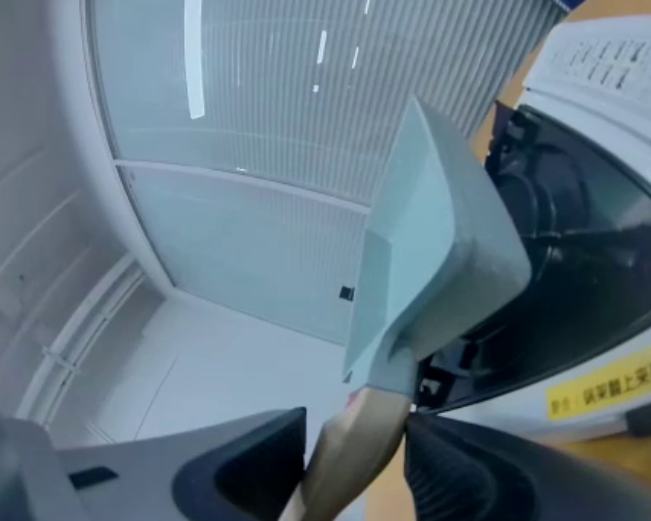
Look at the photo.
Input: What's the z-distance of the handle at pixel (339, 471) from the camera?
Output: 6.6 cm.
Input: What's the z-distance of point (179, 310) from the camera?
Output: 192.0 cm.
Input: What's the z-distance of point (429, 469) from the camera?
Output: 5.5 cm.
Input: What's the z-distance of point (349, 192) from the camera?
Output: 82.7 cm.
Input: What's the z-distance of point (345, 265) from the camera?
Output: 105.6 cm.
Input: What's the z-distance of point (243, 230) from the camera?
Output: 113.0 cm.
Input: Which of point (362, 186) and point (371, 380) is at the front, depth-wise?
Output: Point (371, 380).
